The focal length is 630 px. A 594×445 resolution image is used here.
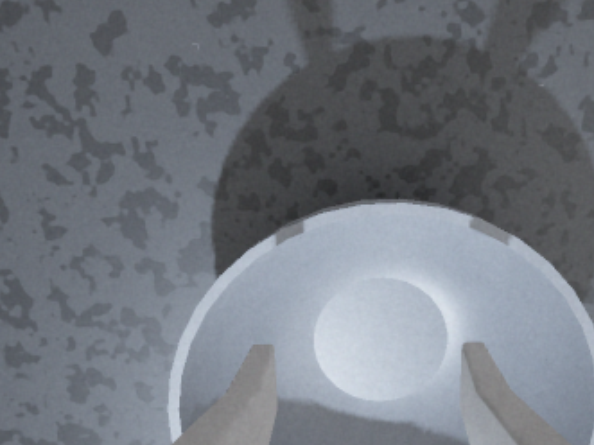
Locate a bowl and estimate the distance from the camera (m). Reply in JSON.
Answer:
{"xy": [386, 368], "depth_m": 0.226}

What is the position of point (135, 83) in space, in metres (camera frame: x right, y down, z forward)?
(-0.051, -0.045, 0.211)

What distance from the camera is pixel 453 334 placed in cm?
22.0

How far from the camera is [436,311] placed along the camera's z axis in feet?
0.717

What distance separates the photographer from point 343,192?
21.5 centimetres

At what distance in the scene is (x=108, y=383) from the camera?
240 millimetres

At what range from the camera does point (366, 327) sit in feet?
0.729

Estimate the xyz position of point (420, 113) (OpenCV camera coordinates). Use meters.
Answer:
(0.041, -0.036, 0.206)

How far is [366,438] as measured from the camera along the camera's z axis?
0.749ft

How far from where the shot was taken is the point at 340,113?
0.208 m

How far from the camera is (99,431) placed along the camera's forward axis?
245mm
